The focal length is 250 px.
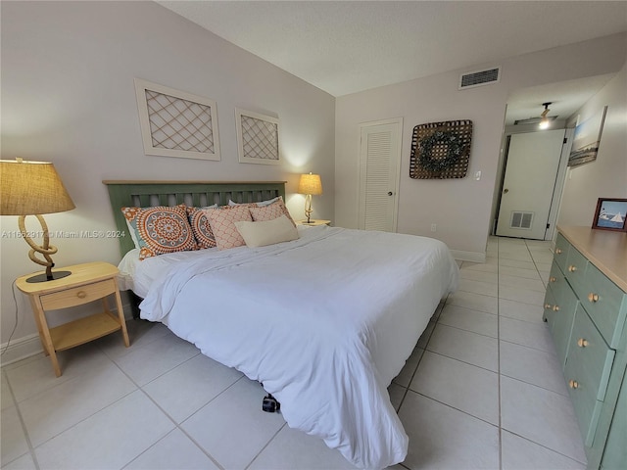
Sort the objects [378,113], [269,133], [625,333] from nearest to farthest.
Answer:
[625,333] < [269,133] < [378,113]

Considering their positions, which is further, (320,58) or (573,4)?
(320,58)

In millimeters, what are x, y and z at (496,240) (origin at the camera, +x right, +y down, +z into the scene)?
(3533, 104, 4898)

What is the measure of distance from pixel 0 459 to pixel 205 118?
2.55 metres

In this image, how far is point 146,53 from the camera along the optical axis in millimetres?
2062

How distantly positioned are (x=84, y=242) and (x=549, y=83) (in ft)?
15.8

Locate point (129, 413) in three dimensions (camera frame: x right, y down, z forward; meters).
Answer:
(-0.95, 0.92, 1.30)

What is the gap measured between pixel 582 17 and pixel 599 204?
1810 millimetres

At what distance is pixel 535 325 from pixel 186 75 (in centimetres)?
369

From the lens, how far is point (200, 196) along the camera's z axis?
2539 millimetres

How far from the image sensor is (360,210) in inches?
175

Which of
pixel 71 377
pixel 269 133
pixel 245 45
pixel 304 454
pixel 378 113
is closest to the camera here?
pixel 304 454

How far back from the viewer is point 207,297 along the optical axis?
1.37 meters

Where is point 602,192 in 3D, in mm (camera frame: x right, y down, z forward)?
(3047, -450, 2676)

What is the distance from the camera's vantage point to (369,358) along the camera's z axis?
3.11 ft

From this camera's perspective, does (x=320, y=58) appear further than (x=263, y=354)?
Yes

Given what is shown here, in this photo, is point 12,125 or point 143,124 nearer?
point 12,125

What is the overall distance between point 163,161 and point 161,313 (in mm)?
1397

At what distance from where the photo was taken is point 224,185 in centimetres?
271

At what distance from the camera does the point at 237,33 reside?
2492 mm

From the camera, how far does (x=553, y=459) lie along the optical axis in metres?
1.06

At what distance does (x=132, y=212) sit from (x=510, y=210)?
20.1 ft

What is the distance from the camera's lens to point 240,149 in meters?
2.84
